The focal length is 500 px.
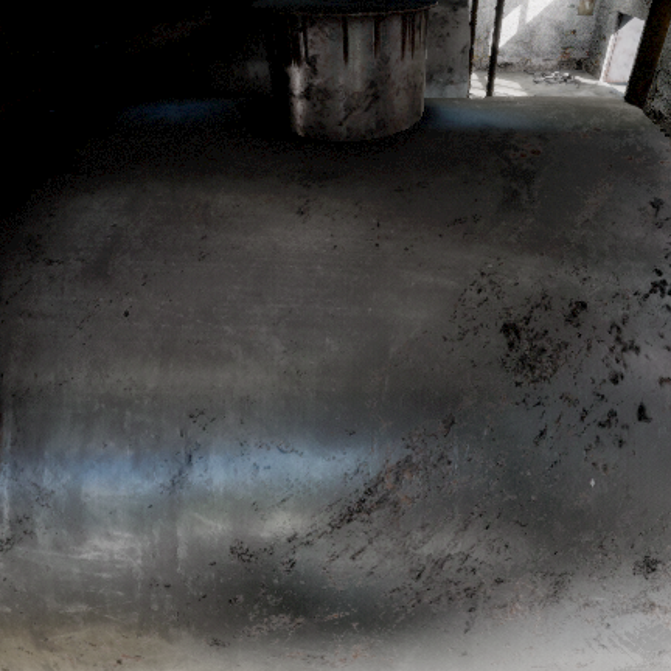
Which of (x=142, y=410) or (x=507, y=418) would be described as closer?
(x=507, y=418)

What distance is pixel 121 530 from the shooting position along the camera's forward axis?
1834 millimetres

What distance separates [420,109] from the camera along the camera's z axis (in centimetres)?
221

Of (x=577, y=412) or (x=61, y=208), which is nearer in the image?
(x=577, y=412)

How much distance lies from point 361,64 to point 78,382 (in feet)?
5.19

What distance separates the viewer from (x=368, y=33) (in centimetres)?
187

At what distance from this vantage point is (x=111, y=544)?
185 centimetres

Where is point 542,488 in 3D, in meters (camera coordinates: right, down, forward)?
(0.70, 0.52, 1.63)

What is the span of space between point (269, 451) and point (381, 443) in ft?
1.26

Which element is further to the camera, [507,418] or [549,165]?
[549,165]

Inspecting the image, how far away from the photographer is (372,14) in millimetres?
1796

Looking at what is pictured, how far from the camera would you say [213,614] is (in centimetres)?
191

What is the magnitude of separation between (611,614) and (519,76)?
67.4 ft

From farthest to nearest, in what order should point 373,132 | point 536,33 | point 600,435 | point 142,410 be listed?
point 536,33 > point 373,132 > point 142,410 > point 600,435

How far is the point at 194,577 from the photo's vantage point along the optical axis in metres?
1.84

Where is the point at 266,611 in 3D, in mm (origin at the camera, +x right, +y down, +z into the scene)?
(-246, 1008, 1874)

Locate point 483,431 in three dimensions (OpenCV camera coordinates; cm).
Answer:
(51, 32, 166)

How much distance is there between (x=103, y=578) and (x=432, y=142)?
83.0 inches

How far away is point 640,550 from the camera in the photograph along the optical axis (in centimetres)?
164

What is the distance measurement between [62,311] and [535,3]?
21.4 metres

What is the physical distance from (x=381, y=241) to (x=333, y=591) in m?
1.27

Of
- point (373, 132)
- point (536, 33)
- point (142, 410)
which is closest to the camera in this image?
point (142, 410)

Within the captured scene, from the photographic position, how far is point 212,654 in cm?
201
